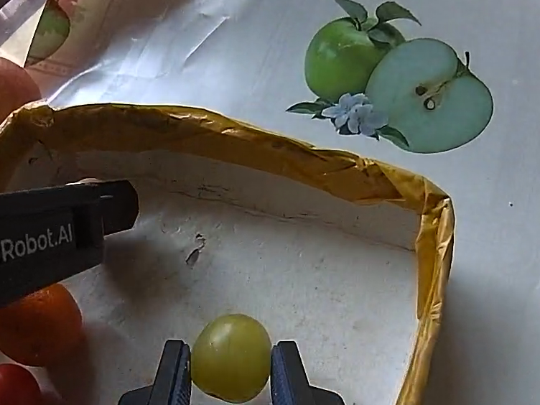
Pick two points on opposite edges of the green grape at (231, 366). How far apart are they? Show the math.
Physical span ≈ 2.6 cm
Edge pixels: (231, 314), (231, 403)
Span in the image = 403 − 314 = 89 px
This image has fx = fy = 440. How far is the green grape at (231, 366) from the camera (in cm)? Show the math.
Depth = focal length × physical span / span in the image = 440 × 2.6 / 89 = 12.9 cm
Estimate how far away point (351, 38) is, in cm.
19.4
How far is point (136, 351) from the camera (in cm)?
16.2
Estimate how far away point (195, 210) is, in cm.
18.1
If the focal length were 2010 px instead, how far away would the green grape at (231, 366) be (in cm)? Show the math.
Depth = focal length × physical span / span in the image = 2010 × 2.6 / 89 = 58.7 cm
